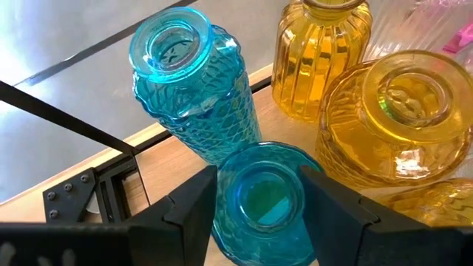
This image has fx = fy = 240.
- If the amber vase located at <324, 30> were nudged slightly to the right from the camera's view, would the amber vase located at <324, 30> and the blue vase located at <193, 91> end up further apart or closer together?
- Further apart.
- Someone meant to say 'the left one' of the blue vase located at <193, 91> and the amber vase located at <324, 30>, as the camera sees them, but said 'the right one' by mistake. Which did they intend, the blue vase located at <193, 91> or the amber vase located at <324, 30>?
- The blue vase.
